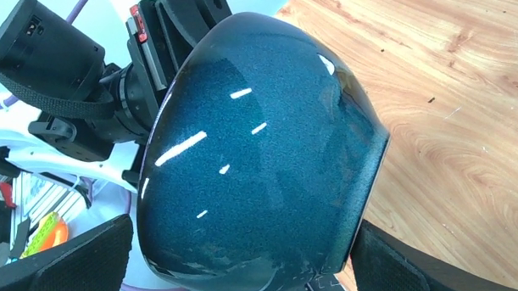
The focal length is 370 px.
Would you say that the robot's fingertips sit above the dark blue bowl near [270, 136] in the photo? no
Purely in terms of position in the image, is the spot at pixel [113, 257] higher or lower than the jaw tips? lower
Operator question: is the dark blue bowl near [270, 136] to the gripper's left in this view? no
